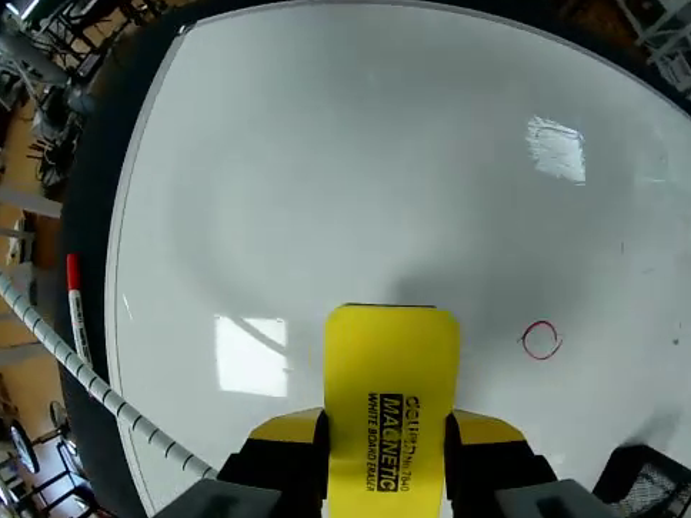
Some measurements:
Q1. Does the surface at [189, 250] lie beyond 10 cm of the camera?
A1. yes

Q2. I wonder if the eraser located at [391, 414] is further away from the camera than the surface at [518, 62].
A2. no

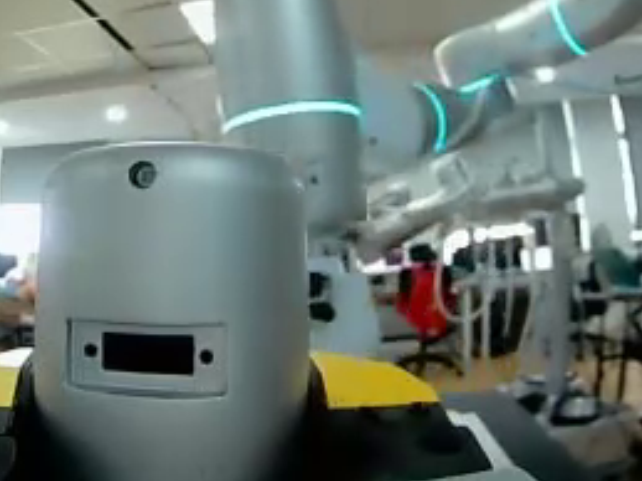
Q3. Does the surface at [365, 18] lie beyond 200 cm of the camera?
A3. yes

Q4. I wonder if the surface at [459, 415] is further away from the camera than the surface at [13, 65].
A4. no

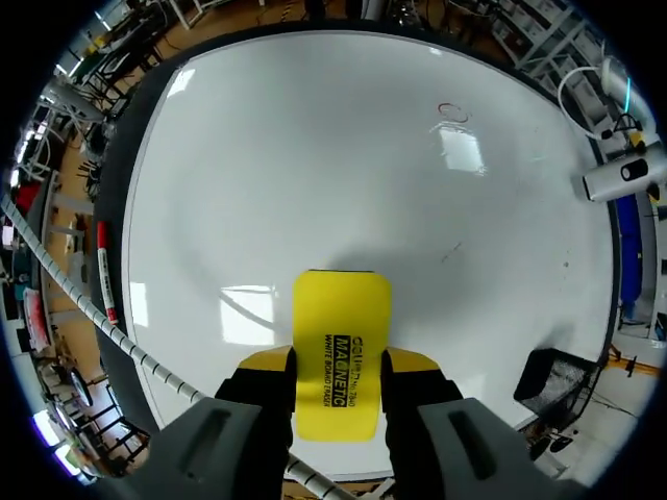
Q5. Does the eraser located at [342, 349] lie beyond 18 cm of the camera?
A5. no

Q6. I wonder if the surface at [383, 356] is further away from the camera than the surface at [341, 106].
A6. no

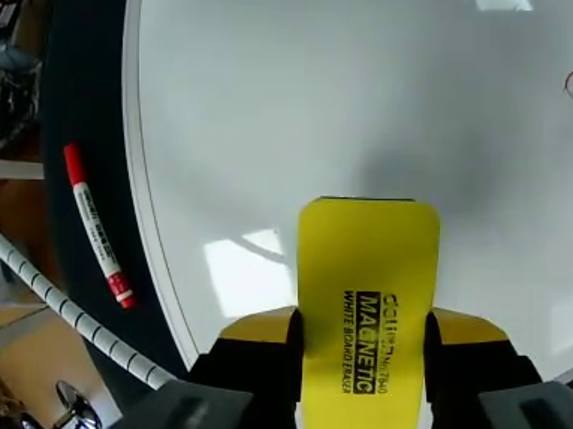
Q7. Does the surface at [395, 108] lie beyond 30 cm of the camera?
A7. no

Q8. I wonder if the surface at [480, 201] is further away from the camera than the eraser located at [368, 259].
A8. yes

